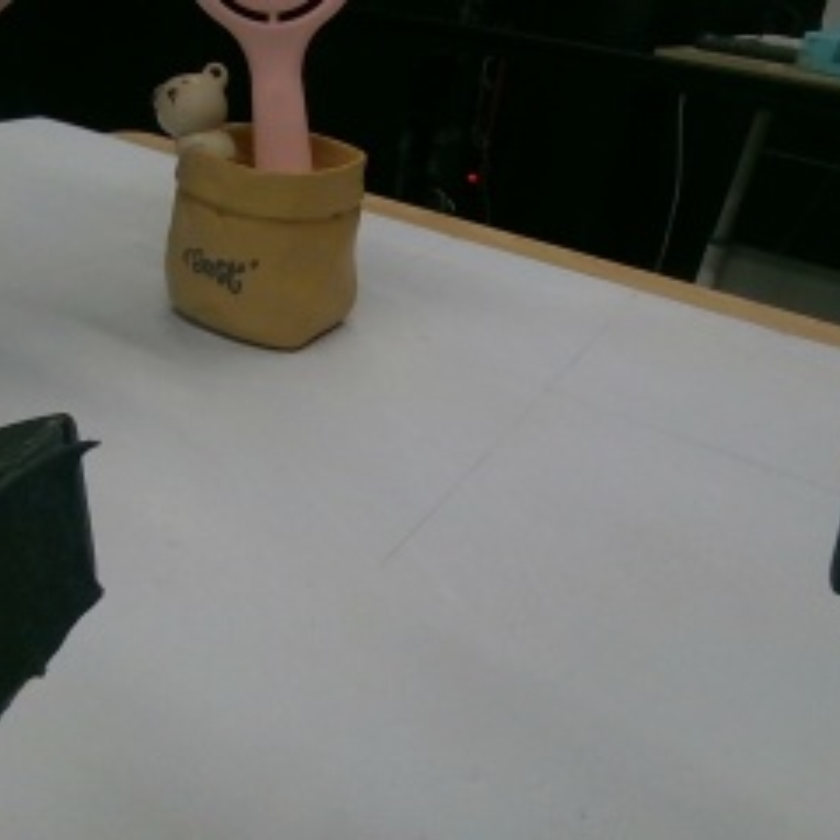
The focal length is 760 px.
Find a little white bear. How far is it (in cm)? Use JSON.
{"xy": [190, 103], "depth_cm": 28.8}
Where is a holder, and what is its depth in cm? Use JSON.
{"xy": [264, 246], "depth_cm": 29.9}
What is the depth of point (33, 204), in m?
0.45
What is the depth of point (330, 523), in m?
0.23
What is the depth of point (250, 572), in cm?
21.1
